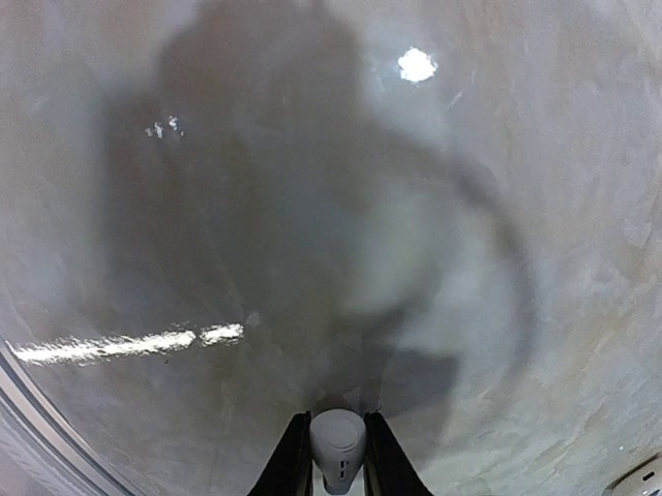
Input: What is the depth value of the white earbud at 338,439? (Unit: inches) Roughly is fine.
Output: 3in.
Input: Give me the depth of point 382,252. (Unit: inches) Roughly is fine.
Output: 3in.
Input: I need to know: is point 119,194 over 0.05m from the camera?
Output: Yes.
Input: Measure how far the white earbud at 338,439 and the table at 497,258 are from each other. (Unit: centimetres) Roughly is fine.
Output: 6cm.
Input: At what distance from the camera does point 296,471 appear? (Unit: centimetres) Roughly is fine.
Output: 6cm.
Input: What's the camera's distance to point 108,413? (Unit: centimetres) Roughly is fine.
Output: 10cm.
